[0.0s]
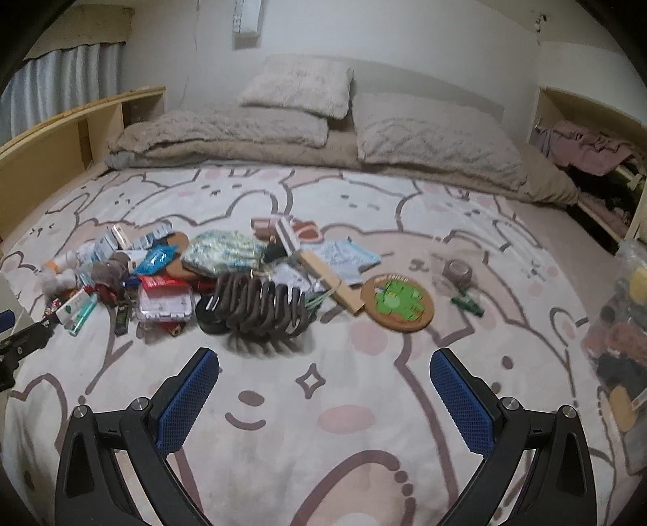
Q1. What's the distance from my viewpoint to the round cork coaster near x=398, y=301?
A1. 11.8 inches

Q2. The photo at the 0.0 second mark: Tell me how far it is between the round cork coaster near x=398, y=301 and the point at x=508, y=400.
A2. 9.4 inches

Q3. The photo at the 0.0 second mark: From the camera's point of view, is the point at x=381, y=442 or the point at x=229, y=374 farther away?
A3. the point at x=229, y=374

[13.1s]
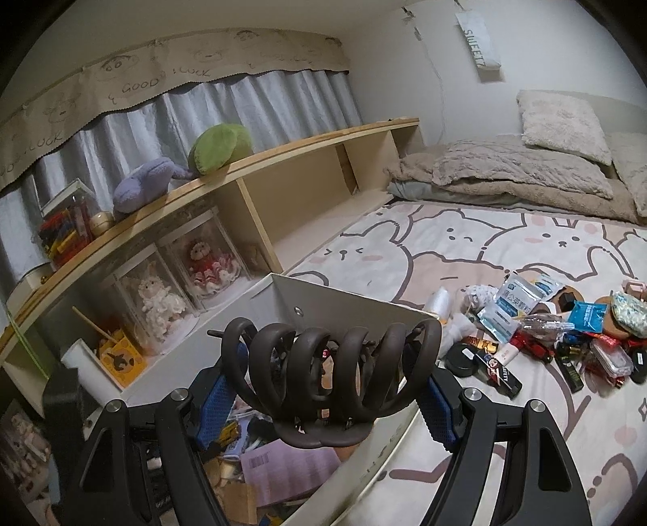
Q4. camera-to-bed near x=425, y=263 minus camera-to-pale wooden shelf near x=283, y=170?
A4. -13.2 inches

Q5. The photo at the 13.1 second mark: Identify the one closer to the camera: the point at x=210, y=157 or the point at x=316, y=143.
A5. the point at x=210, y=157

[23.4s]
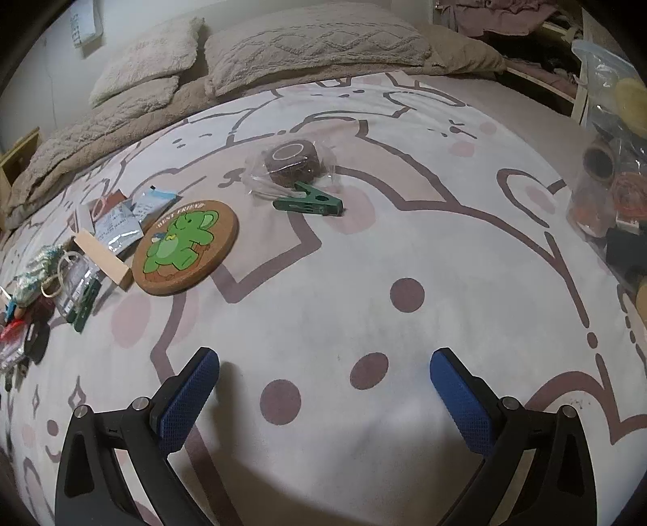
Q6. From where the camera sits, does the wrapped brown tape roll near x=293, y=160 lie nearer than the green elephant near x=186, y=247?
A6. no

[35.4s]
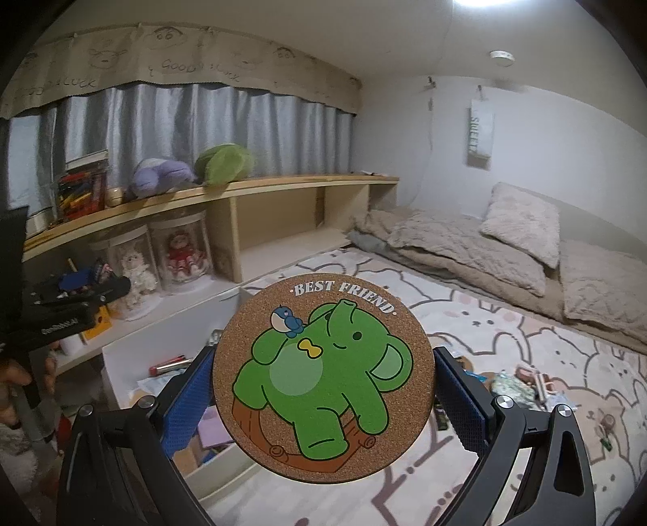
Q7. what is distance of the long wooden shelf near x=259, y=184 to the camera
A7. 25.0 inches

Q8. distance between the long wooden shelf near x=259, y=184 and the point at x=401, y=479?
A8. 28.5 inches

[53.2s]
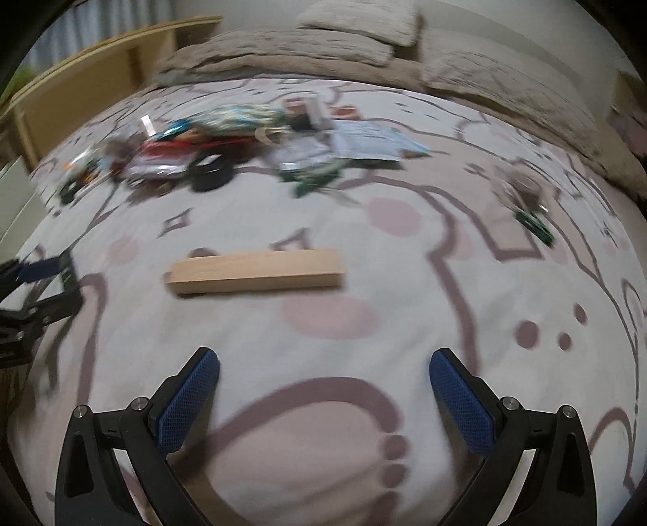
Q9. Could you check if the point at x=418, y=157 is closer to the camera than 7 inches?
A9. no

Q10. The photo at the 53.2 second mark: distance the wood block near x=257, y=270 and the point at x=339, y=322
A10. 2.0 inches

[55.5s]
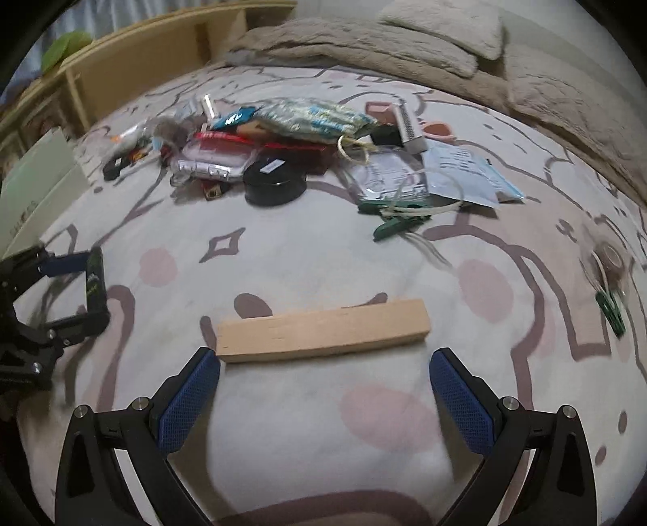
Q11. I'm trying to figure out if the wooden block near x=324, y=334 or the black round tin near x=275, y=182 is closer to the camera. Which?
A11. the wooden block

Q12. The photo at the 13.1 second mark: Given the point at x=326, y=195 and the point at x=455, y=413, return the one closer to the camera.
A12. the point at x=455, y=413

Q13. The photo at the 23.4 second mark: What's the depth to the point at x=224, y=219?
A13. 6.9 inches

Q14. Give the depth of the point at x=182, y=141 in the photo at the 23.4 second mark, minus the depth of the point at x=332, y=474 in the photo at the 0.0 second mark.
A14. 6.8 inches

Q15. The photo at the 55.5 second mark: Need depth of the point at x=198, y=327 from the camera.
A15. 4.6 inches

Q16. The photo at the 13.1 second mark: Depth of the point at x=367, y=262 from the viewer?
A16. 22.7 inches

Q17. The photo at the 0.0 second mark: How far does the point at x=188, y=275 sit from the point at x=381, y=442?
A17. 10.7 inches

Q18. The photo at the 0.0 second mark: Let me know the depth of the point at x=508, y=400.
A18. 2.5 inches

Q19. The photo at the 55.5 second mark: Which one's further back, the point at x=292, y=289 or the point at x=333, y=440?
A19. the point at x=292, y=289

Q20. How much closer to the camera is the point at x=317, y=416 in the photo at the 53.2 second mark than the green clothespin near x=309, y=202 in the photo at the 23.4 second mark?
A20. 3.1 inches

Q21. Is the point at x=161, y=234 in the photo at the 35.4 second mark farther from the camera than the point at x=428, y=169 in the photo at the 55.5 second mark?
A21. yes

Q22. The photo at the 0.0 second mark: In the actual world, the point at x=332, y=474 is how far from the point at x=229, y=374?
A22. 5.1 inches

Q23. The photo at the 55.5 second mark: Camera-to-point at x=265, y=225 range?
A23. 6.4 inches

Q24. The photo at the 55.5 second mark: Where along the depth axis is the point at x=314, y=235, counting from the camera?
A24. 6.1 inches

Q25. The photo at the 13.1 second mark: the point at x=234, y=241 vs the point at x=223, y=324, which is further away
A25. the point at x=234, y=241

